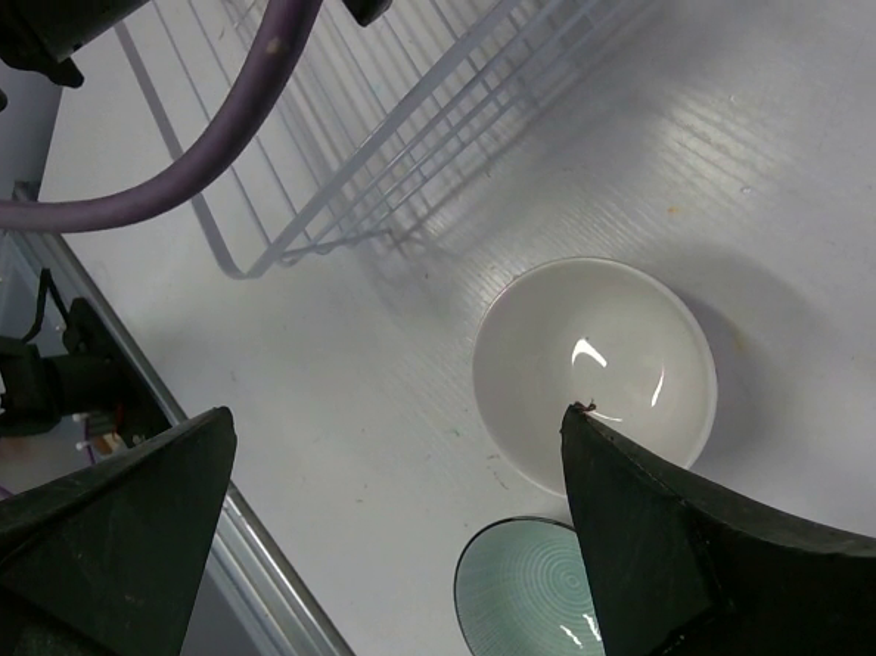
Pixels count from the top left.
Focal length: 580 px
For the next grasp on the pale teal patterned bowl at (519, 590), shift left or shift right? right
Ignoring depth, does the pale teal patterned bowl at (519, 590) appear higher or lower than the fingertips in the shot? Lower
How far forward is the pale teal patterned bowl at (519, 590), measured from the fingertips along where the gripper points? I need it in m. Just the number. 0.03
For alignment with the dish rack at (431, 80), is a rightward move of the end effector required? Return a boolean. True
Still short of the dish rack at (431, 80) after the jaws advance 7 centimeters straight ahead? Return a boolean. True
